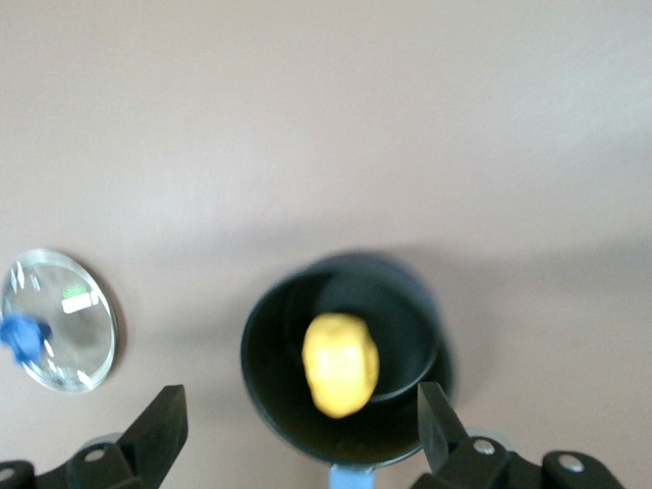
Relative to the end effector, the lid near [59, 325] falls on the left.
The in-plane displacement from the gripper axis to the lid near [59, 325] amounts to 30.2 cm left and 6.7 cm down.
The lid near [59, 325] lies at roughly 45.8 cm from the camera.
